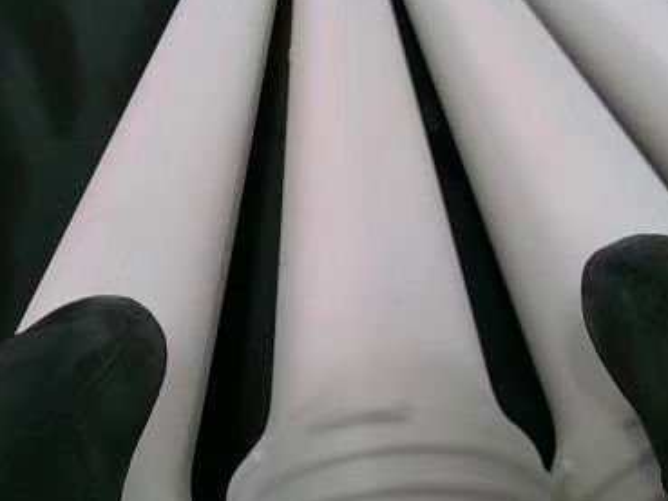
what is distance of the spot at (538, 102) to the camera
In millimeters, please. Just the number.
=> 169
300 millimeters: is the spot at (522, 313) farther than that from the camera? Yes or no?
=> no
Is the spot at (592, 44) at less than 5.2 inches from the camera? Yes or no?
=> no
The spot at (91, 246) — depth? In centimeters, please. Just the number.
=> 13.9
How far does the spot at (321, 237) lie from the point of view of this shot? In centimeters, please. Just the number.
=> 13.7
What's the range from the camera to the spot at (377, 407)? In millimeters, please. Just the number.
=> 103
